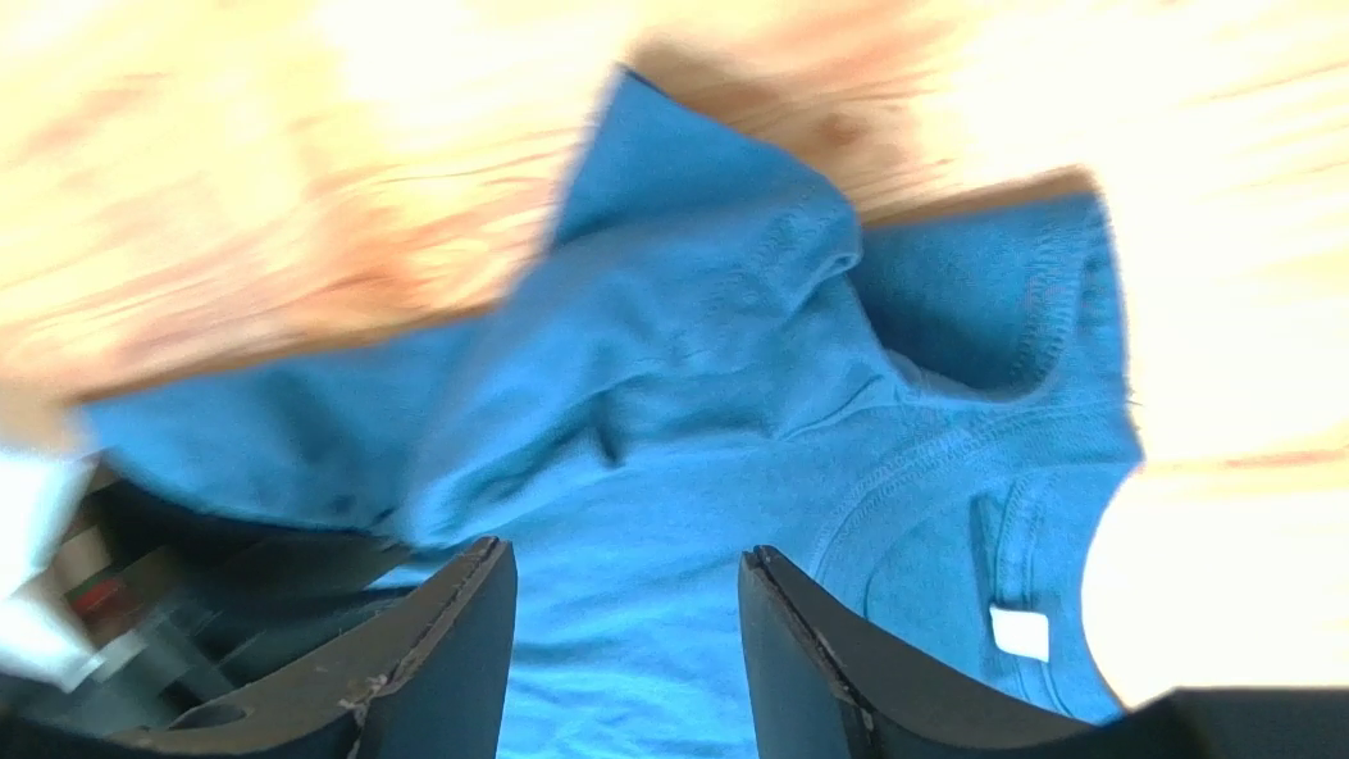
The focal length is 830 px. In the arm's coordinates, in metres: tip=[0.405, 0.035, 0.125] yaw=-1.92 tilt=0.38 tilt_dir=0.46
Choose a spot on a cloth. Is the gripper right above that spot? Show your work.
Cloth: pixel (752, 376)
Where the gripper would land: (728, 311)
Error right in the image ≈ 0.007 m
Error up in the image ≈ -0.026 m
Image right, in the arm's axes = (cos(yaw), sin(yaw)) = (cos(-1.92), sin(-1.92)) = (-0.342, -0.940)
Image up, in the arm's axes = (-sin(yaw), cos(yaw)) = (0.940, -0.342)
Move = error right × image right + error up × image up = 0.007 × (-0.342, -0.940) + (-0.026) × (0.940, -0.342) = (-0.027, 0.002) m
Target = tip + move = (0.405, 0.035) + (-0.027, 0.002) = (0.378, 0.037) m
Length of the move = √((-0.027)² + 0.002²) = 0.027 m
Lined up (within 0.02 m)? 0.027 ≥ 0.02, so no
